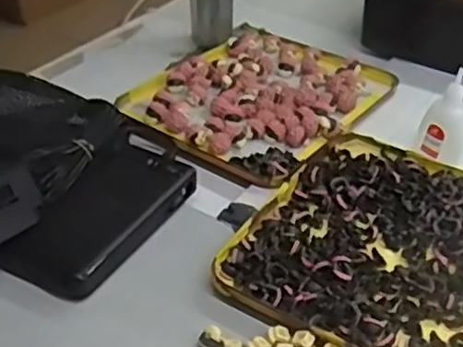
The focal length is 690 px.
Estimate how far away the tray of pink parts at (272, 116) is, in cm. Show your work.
Opposite edges: (114, 103), (397, 79)
Actual size ≈ 29.2 cm
Size in the image = √((397 − 114)² + (103 − 79)²) = 284 px
Distance = focal length × actual size / size in the image = 690 × 29.2 / 284 = 70.9 cm
